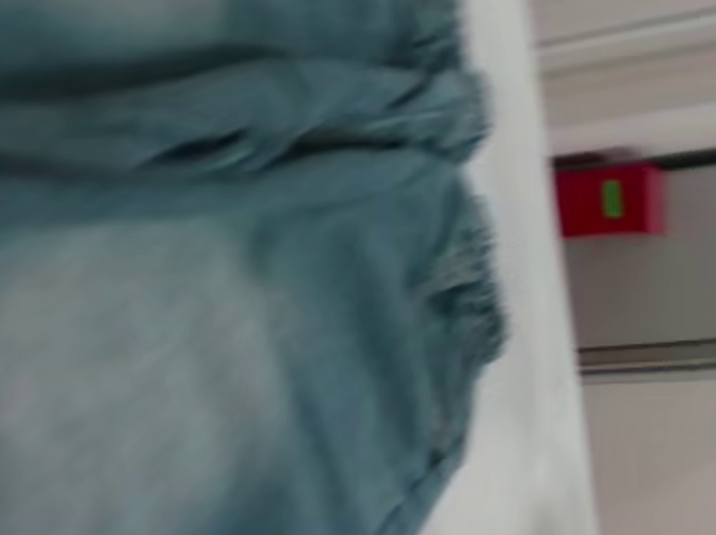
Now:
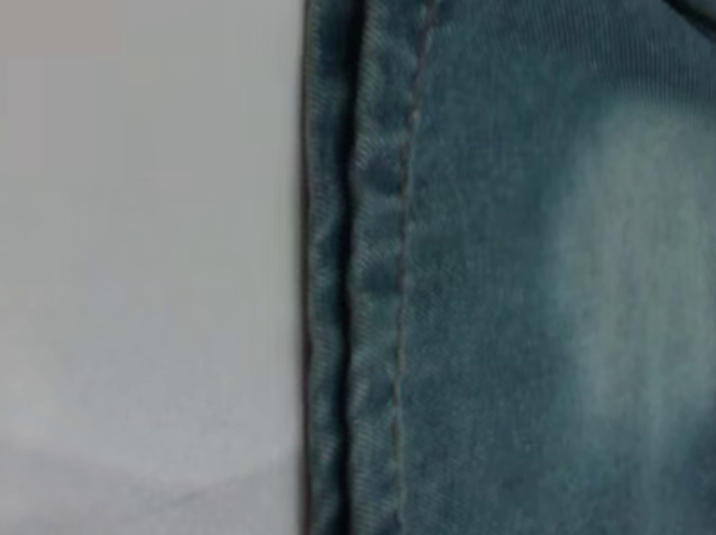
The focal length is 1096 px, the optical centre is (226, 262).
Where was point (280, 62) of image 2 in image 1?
out of view
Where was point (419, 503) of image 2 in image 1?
out of view
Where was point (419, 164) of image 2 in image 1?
out of view
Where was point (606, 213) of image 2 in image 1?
[5, 372]
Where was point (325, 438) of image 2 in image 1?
out of view
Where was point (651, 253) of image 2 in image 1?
[94, 379]
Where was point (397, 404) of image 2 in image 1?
out of view
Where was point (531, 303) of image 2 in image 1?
out of view
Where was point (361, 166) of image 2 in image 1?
out of view
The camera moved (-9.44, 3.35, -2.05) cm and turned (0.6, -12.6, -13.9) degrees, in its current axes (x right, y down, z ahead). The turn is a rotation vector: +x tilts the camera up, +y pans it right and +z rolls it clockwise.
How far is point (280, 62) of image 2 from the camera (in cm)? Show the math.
Same point in image 1: out of view, so can't triangulate
Estimated depth ~ 17.7 cm
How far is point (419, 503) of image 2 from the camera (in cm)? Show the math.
Same point in image 1: out of view, so can't triangulate
Estimated depth ~ 20.9 cm
